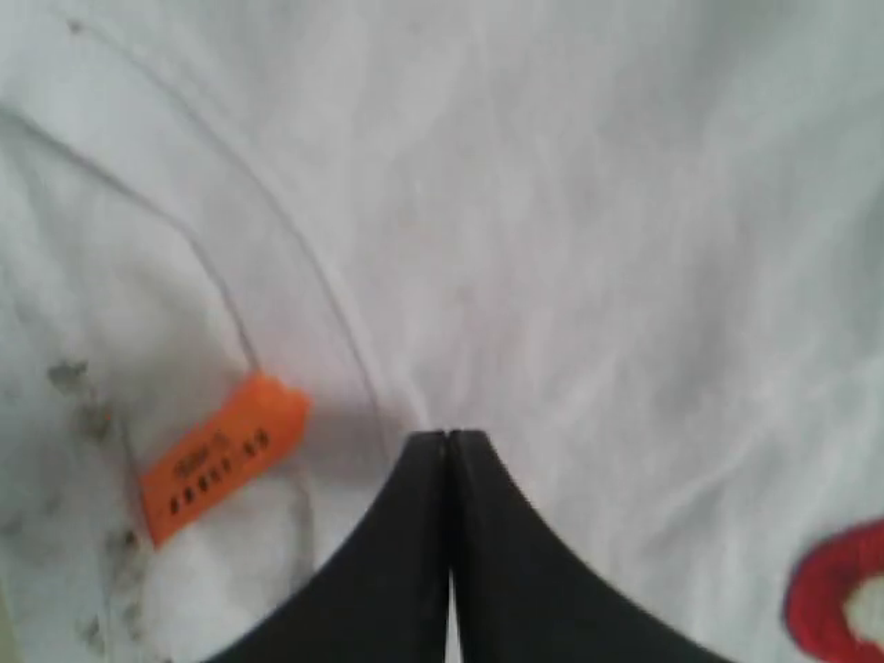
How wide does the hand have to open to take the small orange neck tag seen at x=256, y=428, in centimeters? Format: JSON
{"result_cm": 1.5}
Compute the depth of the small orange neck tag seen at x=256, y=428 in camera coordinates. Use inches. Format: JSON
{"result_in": 5.2}
